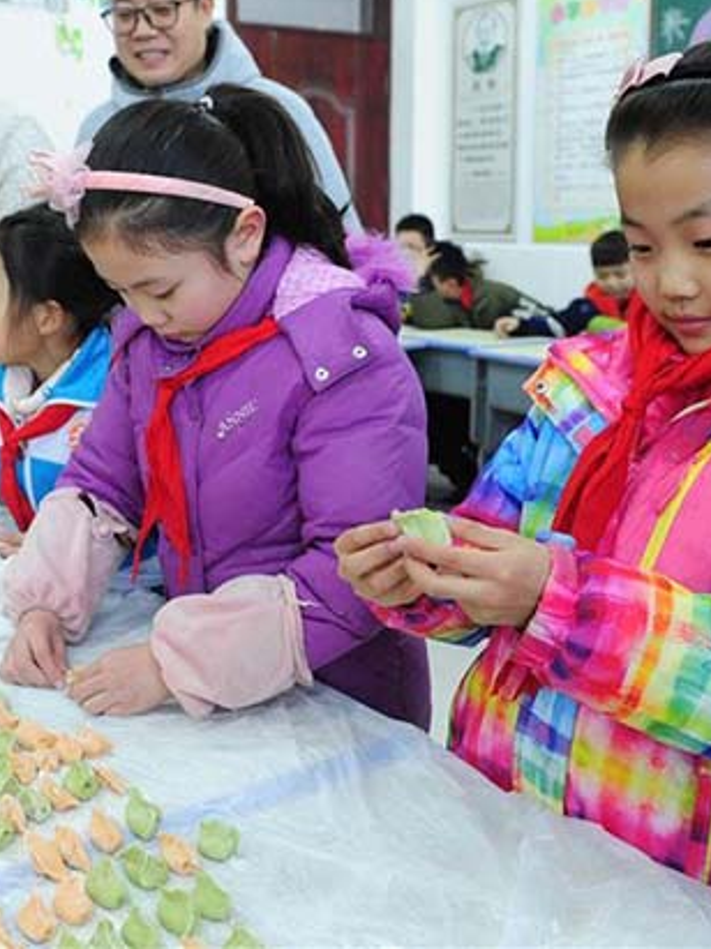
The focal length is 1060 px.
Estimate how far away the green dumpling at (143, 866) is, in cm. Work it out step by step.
Endpoints: (119, 856), (166, 882)
True size ≈ 4.0 cm
Size in the image = sqrt((166 - 119)^2 + (882 - 856)^2) = 54 px
Distance = focal length * true size / size in the image = 1060 * 4.0 / 54 = 78.5 cm
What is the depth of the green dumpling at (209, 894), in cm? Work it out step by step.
Endpoints: (198, 873), (222, 921)
True size ≈ 3.7 cm
Size in the image = sqrt((222 - 198)^2 + (921 - 873)^2) = 54 px
Distance = focal length * true size / size in the image = 1060 * 3.7 / 54 = 72.6 cm
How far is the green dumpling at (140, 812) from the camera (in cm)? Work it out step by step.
Endpoints: (139, 793), (139, 839)
True size ≈ 3.6 cm
Size in the image = 839 - 793 = 46 px
Distance = focal length * true size / size in the image = 1060 * 3.6 / 46 = 83.0 cm
